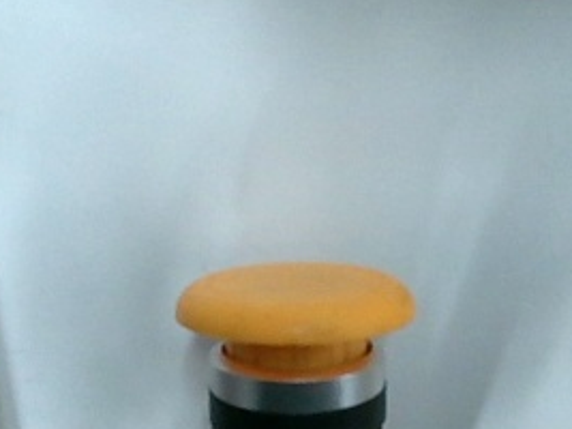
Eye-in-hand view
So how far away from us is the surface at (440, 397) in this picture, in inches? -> 8.3
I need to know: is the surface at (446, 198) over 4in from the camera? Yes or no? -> Yes.
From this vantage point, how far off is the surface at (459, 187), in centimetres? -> 20.3
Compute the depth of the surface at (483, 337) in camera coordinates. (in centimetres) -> 20.8
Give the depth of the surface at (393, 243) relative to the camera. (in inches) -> 8.1
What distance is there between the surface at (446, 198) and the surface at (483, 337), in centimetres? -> 3.7
